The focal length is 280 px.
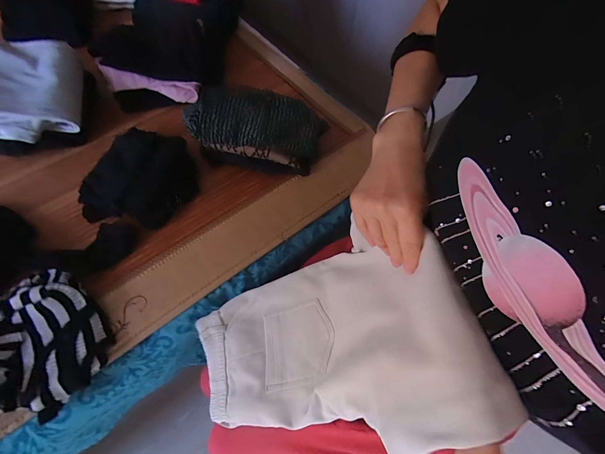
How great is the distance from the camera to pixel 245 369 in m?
0.432

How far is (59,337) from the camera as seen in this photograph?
1.467 ft

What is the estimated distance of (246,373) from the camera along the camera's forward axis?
16.87 inches

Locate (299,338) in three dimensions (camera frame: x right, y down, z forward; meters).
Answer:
(-0.004, 0.173, 0.427)

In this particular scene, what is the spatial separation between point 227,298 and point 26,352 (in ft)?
1.028

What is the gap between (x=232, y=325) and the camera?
476mm

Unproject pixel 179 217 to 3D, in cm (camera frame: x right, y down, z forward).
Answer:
(-26.4, -2.1, 59.1)

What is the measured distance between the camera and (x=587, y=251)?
0.518 feet

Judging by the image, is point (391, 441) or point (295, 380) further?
point (295, 380)

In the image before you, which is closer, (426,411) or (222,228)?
(426,411)

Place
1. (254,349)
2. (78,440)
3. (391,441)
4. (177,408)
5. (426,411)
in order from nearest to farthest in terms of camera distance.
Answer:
(426,411)
(391,441)
(254,349)
(78,440)
(177,408)

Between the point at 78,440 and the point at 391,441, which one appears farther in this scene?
the point at 78,440

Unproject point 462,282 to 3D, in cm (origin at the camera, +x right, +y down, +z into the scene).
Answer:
(13.7, 4.7, 23.6)

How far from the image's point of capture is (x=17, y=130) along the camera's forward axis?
588 millimetres

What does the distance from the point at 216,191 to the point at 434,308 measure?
1.707ft

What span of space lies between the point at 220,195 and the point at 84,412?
0.451 meters

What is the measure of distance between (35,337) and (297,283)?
43.0cm

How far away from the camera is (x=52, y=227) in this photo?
1.920ft

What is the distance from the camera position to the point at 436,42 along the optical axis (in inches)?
11.80

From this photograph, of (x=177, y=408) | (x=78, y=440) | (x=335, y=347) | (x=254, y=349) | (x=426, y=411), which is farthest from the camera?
(x=177, y=408)

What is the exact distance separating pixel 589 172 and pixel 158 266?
0.596 meters

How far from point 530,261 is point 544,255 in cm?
1.0

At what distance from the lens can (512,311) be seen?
0.681 feet
